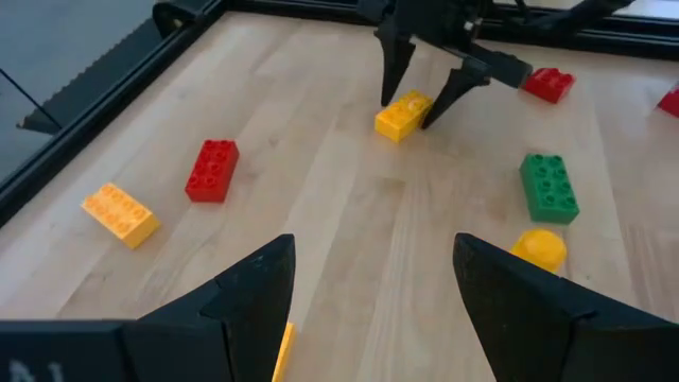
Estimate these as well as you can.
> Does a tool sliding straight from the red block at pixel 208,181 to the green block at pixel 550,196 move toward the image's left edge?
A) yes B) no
B
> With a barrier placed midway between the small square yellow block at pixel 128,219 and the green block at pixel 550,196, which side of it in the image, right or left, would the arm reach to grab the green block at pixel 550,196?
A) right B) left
A
